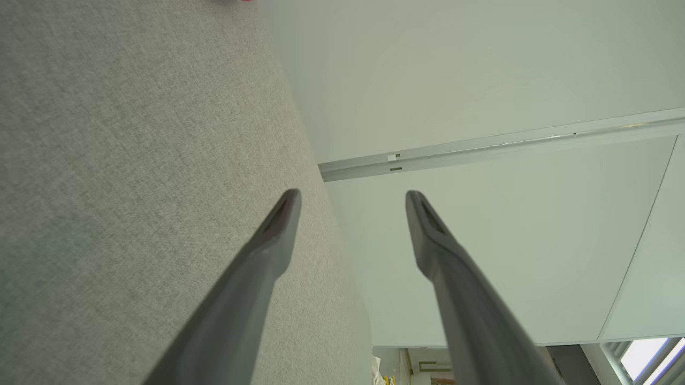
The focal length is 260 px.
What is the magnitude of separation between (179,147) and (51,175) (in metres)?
0.068

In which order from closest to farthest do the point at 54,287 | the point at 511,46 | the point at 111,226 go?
the point at 54,287, the point at 111,226, the point at 511,46

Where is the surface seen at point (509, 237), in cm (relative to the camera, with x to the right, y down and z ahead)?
(55.1, 17.6, 84.1)

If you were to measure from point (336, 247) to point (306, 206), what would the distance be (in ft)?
0.482

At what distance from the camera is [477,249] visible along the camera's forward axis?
88.2cm

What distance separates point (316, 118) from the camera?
0.713m

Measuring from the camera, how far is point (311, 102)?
692mm

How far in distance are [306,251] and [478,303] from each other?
0.283 meters

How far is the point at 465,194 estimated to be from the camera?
0.785m

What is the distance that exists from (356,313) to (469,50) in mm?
633

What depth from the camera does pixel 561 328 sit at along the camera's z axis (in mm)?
1030

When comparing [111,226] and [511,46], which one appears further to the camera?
[511,46]

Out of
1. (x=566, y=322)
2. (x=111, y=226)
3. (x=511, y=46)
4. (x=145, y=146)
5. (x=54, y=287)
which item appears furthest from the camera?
(x=566, y=322)

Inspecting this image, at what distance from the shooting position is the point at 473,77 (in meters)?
0.611

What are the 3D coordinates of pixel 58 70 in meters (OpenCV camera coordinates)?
(-0.128, -0.051, 0.109)

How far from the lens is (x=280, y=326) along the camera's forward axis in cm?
24.9

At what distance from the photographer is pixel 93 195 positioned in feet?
0.391

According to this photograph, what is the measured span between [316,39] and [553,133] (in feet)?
2.134

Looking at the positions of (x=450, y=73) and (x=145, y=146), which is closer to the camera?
(x=145, y=146)

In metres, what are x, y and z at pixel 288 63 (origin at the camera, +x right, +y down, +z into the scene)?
(-0.132, -0.300, 0.646)

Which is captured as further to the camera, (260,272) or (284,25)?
(284,25)

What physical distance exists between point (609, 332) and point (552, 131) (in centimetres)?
102.1

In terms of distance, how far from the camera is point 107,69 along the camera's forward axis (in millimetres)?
130
